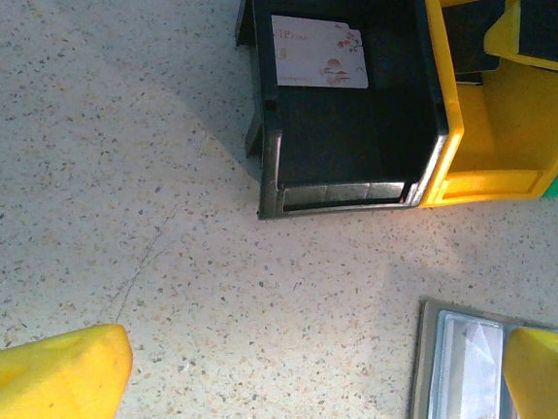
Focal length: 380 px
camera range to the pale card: 307 millimetres
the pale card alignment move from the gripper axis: 2 millimetres to the right, 47 millimetres up
